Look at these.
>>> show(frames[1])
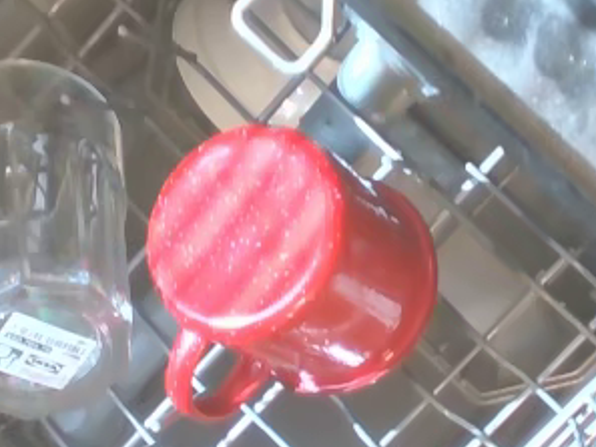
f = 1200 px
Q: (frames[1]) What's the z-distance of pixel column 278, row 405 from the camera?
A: roughly 53.0 centimeters
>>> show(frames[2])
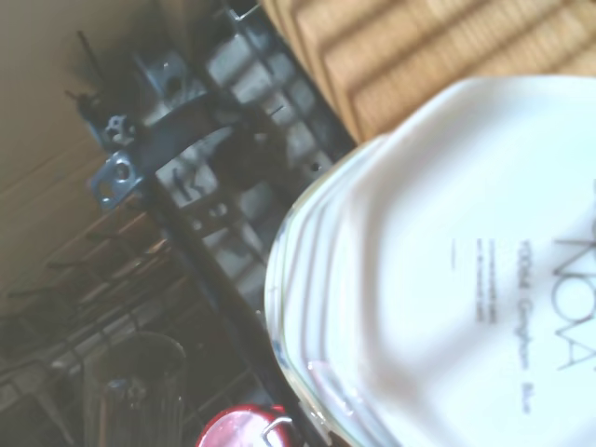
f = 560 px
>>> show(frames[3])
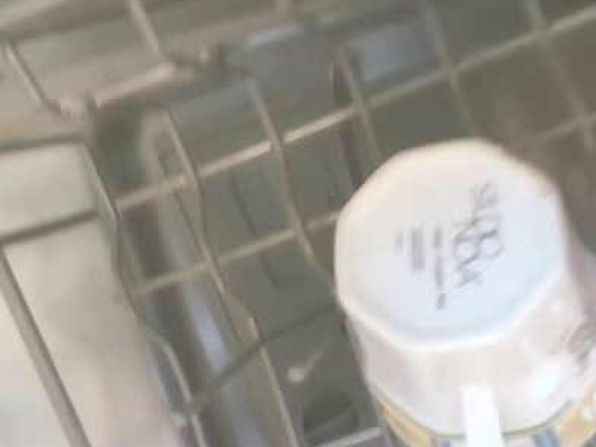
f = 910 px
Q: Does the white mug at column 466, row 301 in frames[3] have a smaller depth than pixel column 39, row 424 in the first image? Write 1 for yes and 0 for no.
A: 1
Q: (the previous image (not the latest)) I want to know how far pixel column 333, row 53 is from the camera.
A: roughly 22.8 centimeters
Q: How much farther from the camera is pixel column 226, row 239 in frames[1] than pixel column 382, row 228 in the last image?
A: 17.0 centimeters
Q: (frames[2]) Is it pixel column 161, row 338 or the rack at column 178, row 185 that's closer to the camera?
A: the rack at column 178, row 185
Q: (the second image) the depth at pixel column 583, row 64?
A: roughly 23.3 centimeters
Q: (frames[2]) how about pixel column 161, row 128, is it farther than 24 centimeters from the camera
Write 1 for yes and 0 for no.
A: 1
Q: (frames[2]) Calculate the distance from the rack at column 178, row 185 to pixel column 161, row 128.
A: roughly 3.2 centimeters
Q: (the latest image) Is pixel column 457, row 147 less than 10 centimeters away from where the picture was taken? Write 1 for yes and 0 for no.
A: 0
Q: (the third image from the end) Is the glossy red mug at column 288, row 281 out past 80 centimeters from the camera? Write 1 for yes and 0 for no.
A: 0
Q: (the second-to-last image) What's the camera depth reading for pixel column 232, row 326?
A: roughly 29.5 centimeters
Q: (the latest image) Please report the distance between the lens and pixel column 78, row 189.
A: roughly 42.5 centimeters
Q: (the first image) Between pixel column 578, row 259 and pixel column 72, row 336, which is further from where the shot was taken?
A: pixel column 578, row 259
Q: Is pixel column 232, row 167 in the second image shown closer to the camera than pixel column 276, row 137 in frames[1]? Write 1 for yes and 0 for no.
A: 1
